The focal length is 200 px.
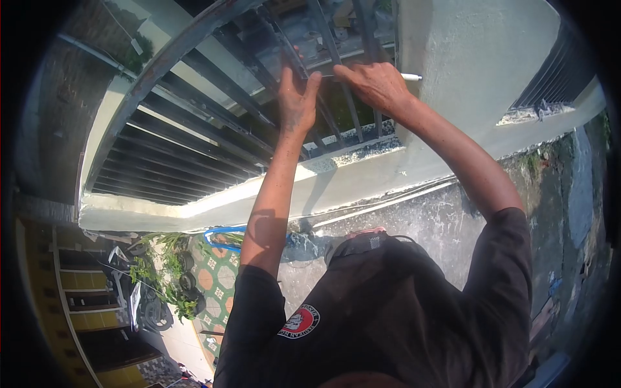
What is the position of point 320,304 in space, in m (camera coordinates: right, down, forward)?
(0.008, 0.175, 0.291)

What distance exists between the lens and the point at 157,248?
1.946 m

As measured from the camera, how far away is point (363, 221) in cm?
181.4

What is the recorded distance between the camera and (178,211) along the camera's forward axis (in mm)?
856

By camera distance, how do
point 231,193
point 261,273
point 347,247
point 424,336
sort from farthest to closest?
point 231,193 → point 347,247 → point 261,273 → point 424,336

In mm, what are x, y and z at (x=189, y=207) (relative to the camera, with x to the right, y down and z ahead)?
(-643, 54, 870)

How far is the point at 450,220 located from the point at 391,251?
153.4 centimetres

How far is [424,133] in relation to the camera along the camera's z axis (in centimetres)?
26.1

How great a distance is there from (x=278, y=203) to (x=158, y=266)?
264.0 cm

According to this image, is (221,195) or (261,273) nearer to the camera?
(261,273)

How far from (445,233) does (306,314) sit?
1.786 meters

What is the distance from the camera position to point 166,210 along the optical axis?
78.6 cm

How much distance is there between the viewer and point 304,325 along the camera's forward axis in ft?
0.792

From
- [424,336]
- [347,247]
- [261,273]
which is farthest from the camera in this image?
[347,247]

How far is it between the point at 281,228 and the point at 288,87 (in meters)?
0.245

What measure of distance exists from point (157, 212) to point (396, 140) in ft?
3.468

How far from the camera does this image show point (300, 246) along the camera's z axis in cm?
203.0

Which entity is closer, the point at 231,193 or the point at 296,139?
the point at 296,139

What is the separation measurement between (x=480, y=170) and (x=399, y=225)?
5.254ft

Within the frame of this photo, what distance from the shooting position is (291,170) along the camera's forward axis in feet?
1.125

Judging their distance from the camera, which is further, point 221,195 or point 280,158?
point 221,195

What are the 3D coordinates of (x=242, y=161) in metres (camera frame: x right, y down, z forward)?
(-0.234, -0.114, 0.599)

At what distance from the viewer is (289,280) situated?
1963mm
